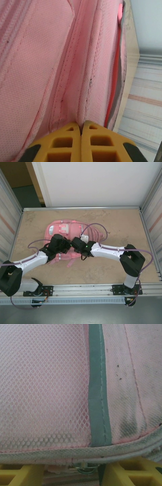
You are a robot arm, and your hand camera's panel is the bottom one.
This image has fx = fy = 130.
Prompt: wrist view, how much up or down to line the jaws with the teal strip at (98, 408) in cm? Answer in JSON. Use signs: + is up.
Response: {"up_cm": 4.0}

Prompt: Test item: indicate whether the teal strip at (98, 408) is located left or right of the gripper. Answer in JSON.
Response: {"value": "right"}

